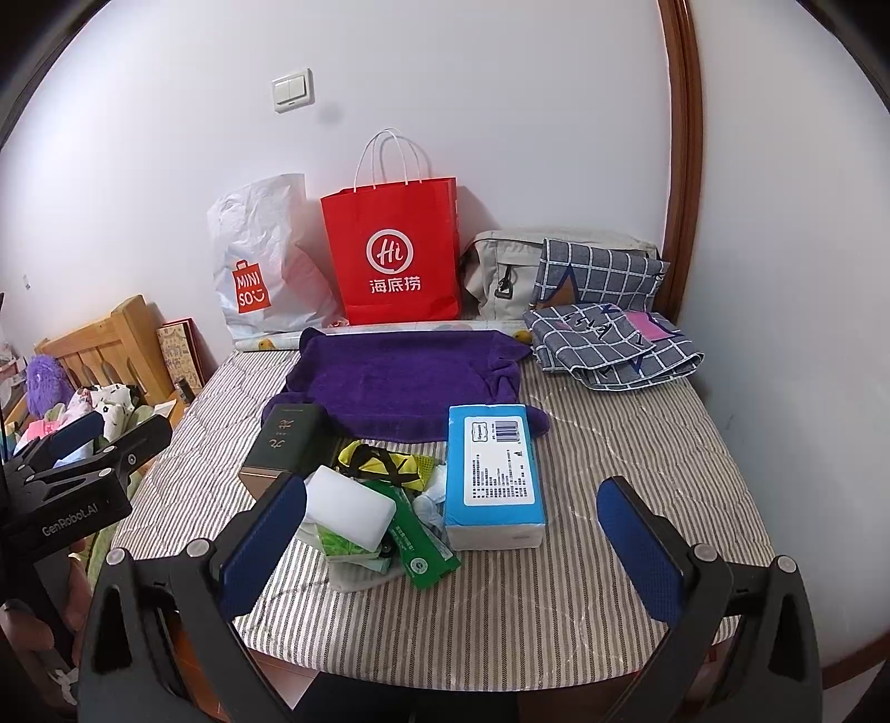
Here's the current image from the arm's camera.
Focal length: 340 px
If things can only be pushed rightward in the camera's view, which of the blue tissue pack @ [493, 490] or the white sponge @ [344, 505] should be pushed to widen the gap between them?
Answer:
The blue tissue pack
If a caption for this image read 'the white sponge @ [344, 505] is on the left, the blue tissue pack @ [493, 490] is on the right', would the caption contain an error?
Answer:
No
